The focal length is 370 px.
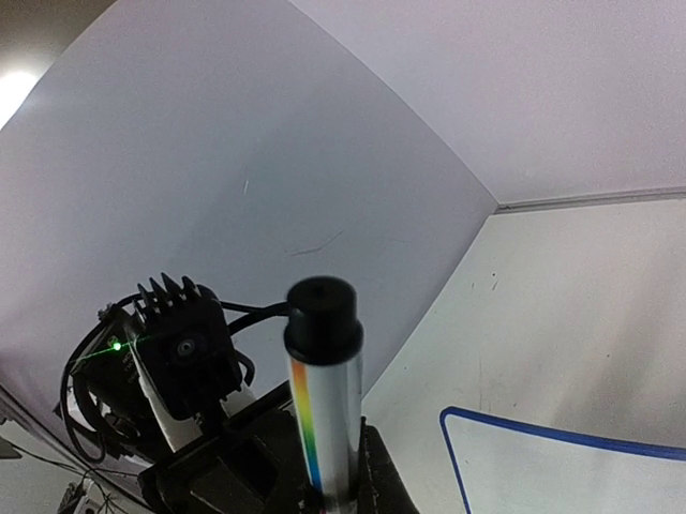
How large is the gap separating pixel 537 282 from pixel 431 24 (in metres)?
0.46

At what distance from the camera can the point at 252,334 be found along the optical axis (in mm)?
693

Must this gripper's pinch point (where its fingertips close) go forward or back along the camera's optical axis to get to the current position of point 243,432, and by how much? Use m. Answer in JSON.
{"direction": "forward", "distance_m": 0.059}

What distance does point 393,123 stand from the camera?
2.494ft

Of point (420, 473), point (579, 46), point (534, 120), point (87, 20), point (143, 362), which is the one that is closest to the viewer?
point (143, 362)

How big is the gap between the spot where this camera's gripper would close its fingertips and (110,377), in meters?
0.16

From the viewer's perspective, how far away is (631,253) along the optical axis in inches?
16.20

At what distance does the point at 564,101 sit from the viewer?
0.46 m

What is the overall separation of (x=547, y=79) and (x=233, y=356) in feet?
1.87

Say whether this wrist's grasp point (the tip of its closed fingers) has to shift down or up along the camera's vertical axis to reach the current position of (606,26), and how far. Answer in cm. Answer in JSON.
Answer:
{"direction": "up", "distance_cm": 33.7}

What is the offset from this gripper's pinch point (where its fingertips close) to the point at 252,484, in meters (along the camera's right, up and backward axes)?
(-0.037, -0.045, -0.039)

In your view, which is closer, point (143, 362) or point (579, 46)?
point (143, 362)

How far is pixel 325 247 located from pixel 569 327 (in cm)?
46.7

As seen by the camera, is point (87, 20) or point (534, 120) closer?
point (534, 120)

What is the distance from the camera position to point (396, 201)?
0.77 meters

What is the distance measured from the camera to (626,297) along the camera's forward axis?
0.38 metres

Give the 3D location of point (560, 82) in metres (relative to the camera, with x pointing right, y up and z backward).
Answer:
(0.334, 0.260, -0.438)

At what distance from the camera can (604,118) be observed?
0.43 m

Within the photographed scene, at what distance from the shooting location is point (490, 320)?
0.59m

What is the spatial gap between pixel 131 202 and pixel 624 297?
32.12 inches

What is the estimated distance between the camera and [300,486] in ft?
0.22

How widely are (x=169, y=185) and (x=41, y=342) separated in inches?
16.62

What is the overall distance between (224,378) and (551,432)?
0.20 m

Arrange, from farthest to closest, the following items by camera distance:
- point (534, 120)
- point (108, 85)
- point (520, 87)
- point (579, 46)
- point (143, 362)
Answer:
point (108, 85)
point (534, 120)
point (520, 87)
point (579, 46)
point (143, 362)

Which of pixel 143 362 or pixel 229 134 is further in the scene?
pixel 229 134

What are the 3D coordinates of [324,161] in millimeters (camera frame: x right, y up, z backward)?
(-23, 192, -720)

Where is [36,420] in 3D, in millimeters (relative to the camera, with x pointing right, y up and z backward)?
(-633, -346, -549)
